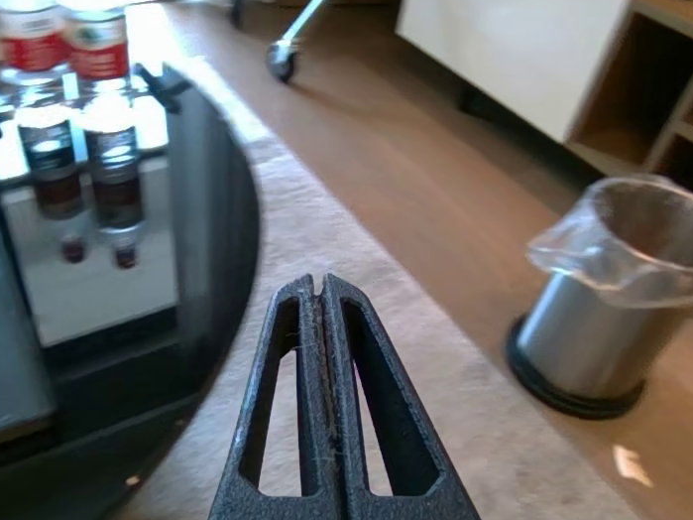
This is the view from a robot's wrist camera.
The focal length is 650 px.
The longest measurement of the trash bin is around 35.5 centimeters.
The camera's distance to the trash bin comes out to 77.2 centimeters.
